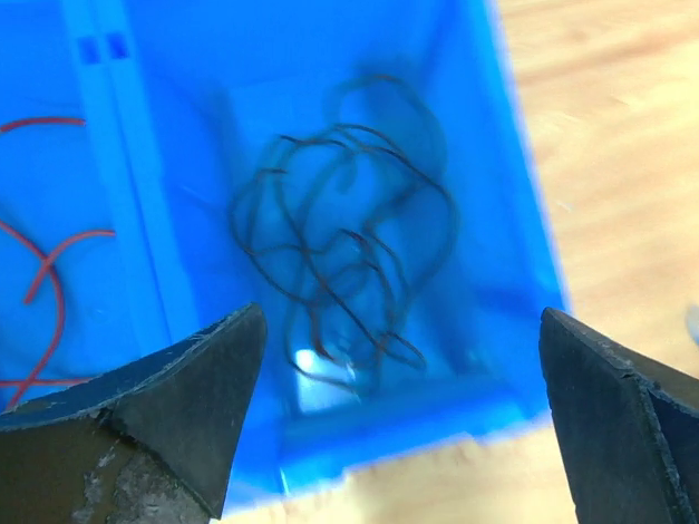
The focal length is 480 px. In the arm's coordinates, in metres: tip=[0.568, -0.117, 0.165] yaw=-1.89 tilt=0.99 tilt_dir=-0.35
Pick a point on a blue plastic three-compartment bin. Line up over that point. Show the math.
Blue plastic three-compartment bin: pixel (193, 71)
Spot straight below the gripper: (387, 313)
Error right in the image ~ -0.101 m
Error up in the image ~ 0.119 m
Image right, in the arm's axes = (cos(yaw), sin(yaw)) = (cos(-1.89), sin(-1.89)) = (-0.314, -0.949)
Image up, in the arm's axes = (-sin(yaw), cos(yaw)) = (0.949, -0.314)
Move = error right * image right + error up * image up = -0.101 * (-0.314, -0.949) + 0.119 * (0.949, -0.314) = (0.145, 0.058) m
Target = tip + move = (0.568, -0.117) + (0.145, 0.058) = (0.713, -0.059) m
Length of the move = sqrt(0.145**2 + 0.058**2) = 0.156 m
Lined up already (within 0.02 m)? 0.156 >= 0.02, so no
